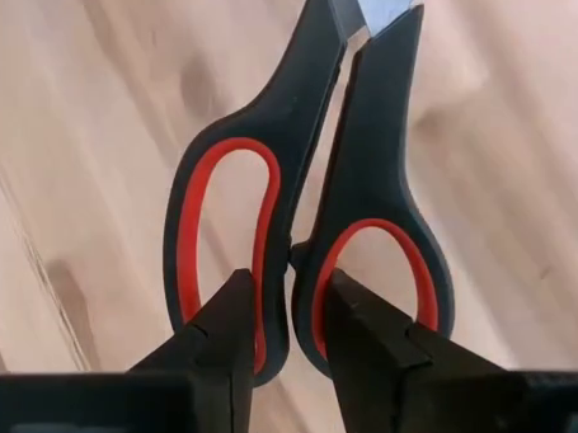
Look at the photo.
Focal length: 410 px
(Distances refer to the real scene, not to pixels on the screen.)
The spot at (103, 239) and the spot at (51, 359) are 2.6 in apart.
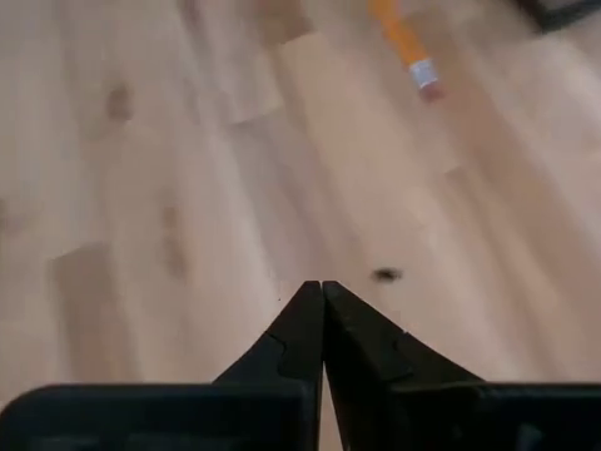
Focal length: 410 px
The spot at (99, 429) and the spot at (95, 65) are 13.2 in apart.
